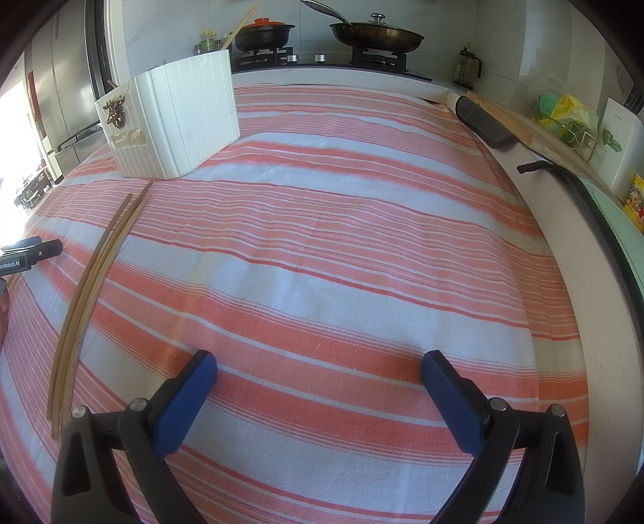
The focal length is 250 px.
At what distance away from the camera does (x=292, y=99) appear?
394 mm

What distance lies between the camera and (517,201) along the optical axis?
0.202 m

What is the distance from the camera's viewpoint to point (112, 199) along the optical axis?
8.11 inches

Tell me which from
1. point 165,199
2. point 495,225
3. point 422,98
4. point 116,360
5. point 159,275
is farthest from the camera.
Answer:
point 422,98

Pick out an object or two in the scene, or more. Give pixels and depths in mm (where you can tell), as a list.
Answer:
- chopsticks [93, 282]
- holder [176, 117]: 172 mm

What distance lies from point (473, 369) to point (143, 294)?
19.8 cm

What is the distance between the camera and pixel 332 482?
7.6 cm

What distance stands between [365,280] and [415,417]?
7.7cm

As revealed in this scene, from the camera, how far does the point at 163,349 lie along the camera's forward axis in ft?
0.361

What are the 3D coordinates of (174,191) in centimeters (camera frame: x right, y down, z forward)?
(-13.8, -8.3, 19.9)

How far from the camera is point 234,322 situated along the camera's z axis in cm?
12.1

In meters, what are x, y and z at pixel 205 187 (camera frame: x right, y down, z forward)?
(-0.102, -0.082, 0.198)

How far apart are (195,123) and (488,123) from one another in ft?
1.264

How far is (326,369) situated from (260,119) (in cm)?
35.6

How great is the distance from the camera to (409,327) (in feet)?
0.389

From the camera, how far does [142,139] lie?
0.177 meters

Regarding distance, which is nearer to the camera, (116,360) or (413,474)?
(413,474)
